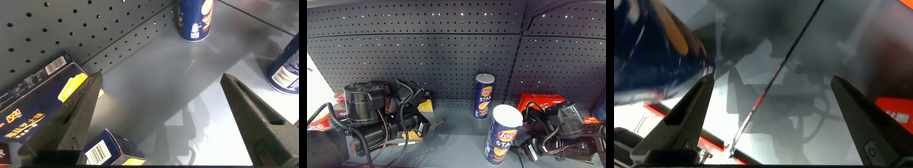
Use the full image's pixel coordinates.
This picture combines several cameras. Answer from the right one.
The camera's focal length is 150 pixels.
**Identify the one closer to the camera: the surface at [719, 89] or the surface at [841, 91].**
the surface at [841, 91]

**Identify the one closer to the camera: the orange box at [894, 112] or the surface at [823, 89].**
the orange box at [894, 112]

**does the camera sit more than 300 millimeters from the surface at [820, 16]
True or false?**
false

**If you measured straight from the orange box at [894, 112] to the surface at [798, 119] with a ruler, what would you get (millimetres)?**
98 millimeters

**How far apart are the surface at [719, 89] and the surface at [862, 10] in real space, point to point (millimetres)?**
220 millimeters

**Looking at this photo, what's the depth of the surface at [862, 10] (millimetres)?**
208 millimeters

